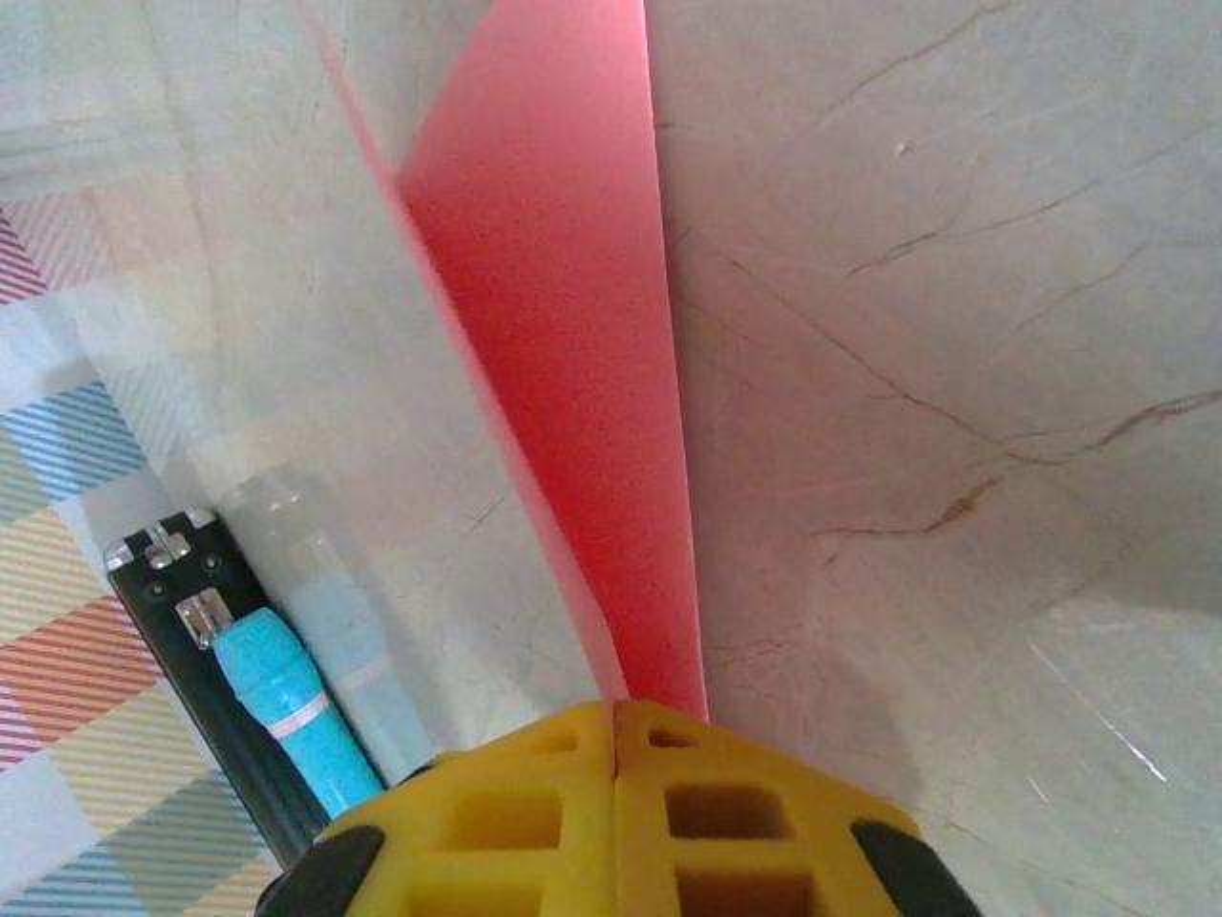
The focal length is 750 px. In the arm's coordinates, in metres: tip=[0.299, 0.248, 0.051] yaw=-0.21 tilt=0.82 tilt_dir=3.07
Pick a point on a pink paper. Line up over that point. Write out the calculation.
Pink paper: at (527, 182)
Where the gripper would land: (802, 590)
Offset right in the image ~ -0.055 m
Offset up in the image ~ 0.054 m
Image right, in the arm's axes = (cos(yaw), sin(yaw)) = (cos(-0.21), sin(-0.21)) = (0.978, -0.208)
Image up, in the arm's axes = (-sin(yaw), cos(yaw)) = (0.208, 0.978)
Move = offset right * image right + offset up * image up = -0.055 * (0.978, -0.208) + 0.054 * (0.208, 0.978) = (-0.043, 0.064) m
Goal = tip + move = (0.299, 0.248) + (-0.043, 0.064) = (0.256, 0.312) m
Length of the move = sqrt((-0.043)**2 + 0.064**2) = 0.077 m
Lined up already (within 0.02 m)? 0.077 >= 0.02, so no
